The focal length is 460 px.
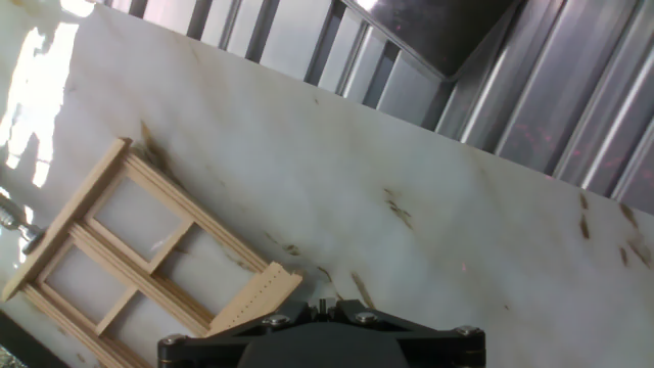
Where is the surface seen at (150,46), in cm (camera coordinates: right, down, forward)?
(-11.9, -8.8, 30.8)

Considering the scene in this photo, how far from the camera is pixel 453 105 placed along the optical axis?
0.292 meters

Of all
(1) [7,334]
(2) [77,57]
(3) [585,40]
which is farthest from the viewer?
(1) [7,334]

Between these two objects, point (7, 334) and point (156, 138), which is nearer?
point (156, 138)

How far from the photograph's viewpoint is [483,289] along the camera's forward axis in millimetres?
302

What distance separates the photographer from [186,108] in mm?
310

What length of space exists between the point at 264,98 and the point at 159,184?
8.9cm

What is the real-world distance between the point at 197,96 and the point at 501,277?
0.232 metres

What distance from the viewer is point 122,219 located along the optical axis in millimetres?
320

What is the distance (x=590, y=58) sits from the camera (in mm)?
279

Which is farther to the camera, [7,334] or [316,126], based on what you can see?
[7,334]

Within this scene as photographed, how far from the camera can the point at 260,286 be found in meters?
0.302

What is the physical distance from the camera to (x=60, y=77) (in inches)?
12.48

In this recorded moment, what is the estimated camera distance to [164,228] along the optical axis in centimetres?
31.9

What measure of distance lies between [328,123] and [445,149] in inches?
3.01

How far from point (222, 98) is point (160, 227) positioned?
3.88 inches

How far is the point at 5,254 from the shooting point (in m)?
0.339

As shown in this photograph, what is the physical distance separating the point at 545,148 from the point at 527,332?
120 millimetres

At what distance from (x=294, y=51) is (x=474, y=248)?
173 millimetres

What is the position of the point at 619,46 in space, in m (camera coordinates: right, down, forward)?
(0.173, -0.079, 0.277)

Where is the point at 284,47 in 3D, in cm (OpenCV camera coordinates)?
(-3.0, -8.6, 30.0)

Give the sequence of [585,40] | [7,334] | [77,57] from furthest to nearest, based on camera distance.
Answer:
[7,334] > [77,57] > [585,40]

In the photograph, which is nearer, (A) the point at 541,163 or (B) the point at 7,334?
(A) the point at 541,163
